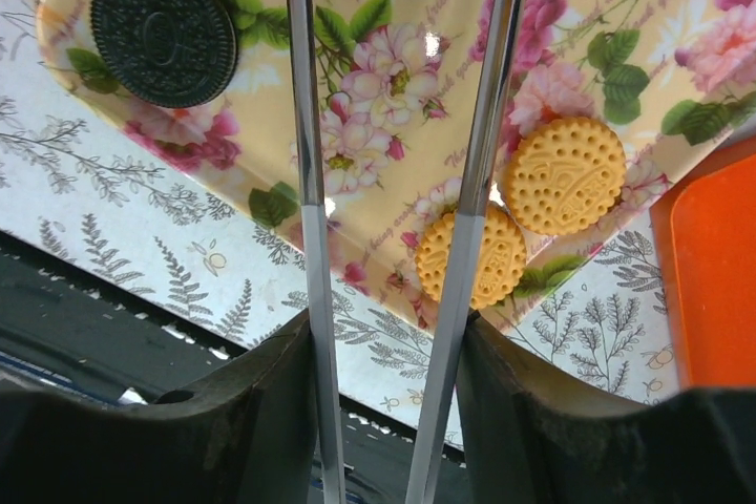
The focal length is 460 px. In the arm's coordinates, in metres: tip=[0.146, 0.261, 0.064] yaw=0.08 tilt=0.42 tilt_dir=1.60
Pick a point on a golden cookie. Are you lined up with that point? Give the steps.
Golden cookie: pixel (564, 173)
Spot straight below the gripper: (387, 241)
Error right in the image: about 0.070 m
Error up in the image: about 0.034 m
Image right, in the arm's axes = (cos(yaw), sin(yaw)) = (cos(0.08), sin(0.08)) = (0.997, 0.080)
Image up, in the arm's axes = (-sin(yaw), cos(yaw)) = (-0.080, 0.997)
Move = error right * image right + error up * image up = 0.070 * (0.997, 0.080) + 0.034 * (-0.080, 0.997) = (0.067, 0.039) m
New position = tip + move = (0.146, 0.261) + (0.067, 0.039) = (0.213, 0.300) m
Distance to move = sqrt(0.067^2 + 0.039^2) = 0.078 m
Lined up (within 0.02 m)? 0.078 >= 0.02, so no
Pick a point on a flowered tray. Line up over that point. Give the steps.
Flowered tray: pixel (593, 63)
Spot straight below the gripper: (387, 241)
Error right in the image: about 0.078 m
Error up in the image: about 0.073 m
Image right, in the arm's axes = (cos(yaw), sin(yaw)) = (cos(0.08), sin(0.08)) = (0.997, 0.080)
Image up, in the arm's axes = (-sin(yaw), cos(yaw)) = (-0.080, 0.997)
Move = error right * image right + error up * image up = 0.078 * (0.997, 0.080) + 0.073 * (-0.080, 0.997) = (0.072, 0.079) m
New position = tip + move = (0.146, 0.261) + (0.072, 0.079) = (0.218, 0.340) m
Distance to move = sqrt(0.072^2 + 0.079^2) = 0.107 m
Already lined up (within 0.02 m)? 0.107 >= 0.02, so no
